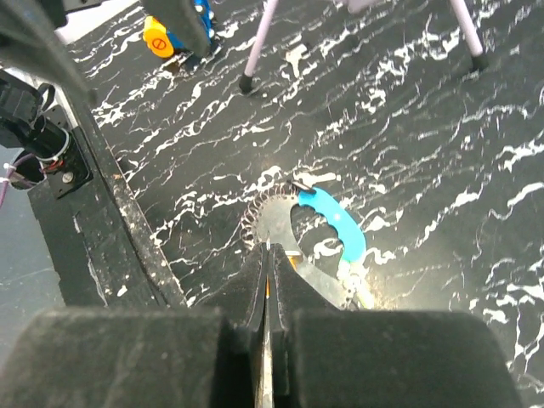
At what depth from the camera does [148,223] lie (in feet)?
1.596

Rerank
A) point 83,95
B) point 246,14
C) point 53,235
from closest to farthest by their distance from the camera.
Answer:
point 83,95, point 53,235, point 246,14

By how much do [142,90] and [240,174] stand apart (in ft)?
0.889

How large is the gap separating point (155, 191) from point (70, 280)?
6.84 inches

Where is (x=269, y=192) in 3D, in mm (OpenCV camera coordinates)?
(-4, -20, 461)

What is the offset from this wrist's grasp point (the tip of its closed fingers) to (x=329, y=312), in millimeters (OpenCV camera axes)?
(7, -9, -115)

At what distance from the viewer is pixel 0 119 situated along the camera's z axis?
0.452 m

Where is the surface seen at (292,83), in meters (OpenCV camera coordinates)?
(0.032, -0.196, 0.526)

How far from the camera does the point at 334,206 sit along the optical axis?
429mm

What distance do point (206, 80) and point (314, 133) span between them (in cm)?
22.4

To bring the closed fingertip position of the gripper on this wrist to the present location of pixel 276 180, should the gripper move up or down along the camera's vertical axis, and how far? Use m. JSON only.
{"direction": "up", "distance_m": 0.057}

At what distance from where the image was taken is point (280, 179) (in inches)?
18.37

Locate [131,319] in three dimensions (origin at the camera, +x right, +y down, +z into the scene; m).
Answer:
(-0.014, 0.011, 0.033)

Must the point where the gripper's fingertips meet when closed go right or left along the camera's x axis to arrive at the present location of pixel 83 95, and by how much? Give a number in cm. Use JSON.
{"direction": "left", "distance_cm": 11.0}

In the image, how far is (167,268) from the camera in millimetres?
456

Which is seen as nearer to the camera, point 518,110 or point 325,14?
point 518,110

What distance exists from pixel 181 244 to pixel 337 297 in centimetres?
22.1

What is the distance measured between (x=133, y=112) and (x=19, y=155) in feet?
0.751

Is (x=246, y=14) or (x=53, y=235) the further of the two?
(x=246, y=14)

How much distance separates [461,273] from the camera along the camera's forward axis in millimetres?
374

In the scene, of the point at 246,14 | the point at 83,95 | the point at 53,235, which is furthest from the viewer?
the point at 246,14

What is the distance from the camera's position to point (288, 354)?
0.151 feet

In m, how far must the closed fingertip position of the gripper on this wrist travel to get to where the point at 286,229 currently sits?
0.285

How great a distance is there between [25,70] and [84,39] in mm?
601

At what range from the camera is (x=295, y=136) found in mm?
489

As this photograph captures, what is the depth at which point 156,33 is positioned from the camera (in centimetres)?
56.8
